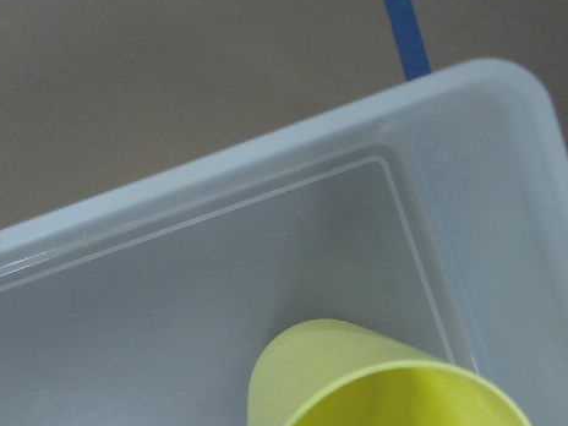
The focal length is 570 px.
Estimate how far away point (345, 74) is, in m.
0.222
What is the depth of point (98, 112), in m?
0.228
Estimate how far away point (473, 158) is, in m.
0.169
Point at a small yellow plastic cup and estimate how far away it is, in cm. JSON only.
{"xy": [394, 420], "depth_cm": 21.0}
